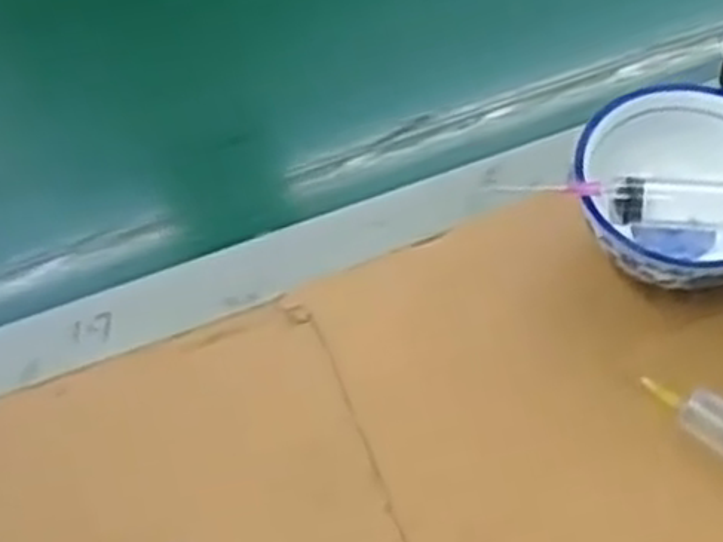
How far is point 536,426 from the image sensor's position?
1.410ft

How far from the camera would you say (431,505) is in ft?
1.379

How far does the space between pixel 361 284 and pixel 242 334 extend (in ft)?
0.194

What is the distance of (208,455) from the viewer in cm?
45.6

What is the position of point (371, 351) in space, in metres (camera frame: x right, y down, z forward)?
(0.006, 0.037, 0.462)

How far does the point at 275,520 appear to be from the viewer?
435mm

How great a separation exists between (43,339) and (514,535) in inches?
9.21

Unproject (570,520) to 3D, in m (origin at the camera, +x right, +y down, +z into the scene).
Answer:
(0.085, 0.101, 0.403)

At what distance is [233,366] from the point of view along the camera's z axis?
0.471 meters

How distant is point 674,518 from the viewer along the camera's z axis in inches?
15.66

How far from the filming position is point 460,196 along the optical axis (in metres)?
0.509

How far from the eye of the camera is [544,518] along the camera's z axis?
0.406 meters

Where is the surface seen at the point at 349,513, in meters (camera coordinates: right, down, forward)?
(-0.004, 0.103, 0.428)

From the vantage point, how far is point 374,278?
1.574 feet
